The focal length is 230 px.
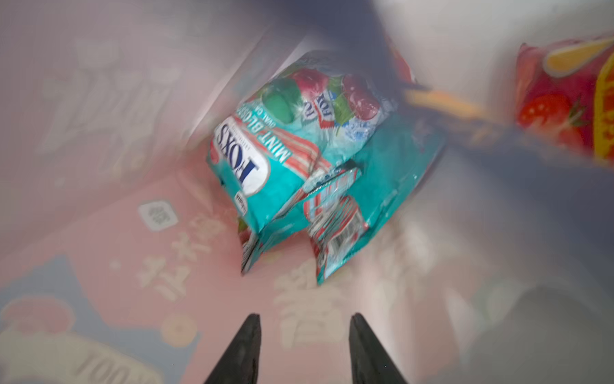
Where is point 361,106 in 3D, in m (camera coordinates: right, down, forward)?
(0.044, -0.064, 0.185)

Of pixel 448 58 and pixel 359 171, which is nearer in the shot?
pixel 359 171

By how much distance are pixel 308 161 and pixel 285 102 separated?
1.75 inches

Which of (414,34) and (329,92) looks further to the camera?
(414,34)

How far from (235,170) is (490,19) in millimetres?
273

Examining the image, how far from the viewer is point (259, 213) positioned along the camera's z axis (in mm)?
165

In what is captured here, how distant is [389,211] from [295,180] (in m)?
0.07

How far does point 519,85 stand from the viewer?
0.17 m

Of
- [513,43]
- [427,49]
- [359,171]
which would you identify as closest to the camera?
[359,171]

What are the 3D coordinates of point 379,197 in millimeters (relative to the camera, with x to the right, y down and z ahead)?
(54, 4, 173)

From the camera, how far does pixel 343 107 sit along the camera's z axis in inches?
7.14

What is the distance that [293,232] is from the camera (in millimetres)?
198

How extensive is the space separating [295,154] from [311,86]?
2.07 inches

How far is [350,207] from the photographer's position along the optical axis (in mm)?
190

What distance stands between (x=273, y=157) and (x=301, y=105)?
0.04 metres

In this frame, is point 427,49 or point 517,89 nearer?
point 517,89

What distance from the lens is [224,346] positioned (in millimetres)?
188

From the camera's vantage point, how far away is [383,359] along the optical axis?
0.07 m

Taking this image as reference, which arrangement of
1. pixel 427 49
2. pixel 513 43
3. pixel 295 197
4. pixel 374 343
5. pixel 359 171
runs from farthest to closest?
pixel 427 49
pixel 513 43
pixel 359 171
pixel 295 197
pixel 374 343

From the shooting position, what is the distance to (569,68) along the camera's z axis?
0.13 m

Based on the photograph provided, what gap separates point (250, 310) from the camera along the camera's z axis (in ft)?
0.70

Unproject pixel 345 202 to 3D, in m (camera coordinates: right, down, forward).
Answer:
(0.032, 0.009, 0.195)

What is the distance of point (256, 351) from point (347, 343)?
143 millimetres
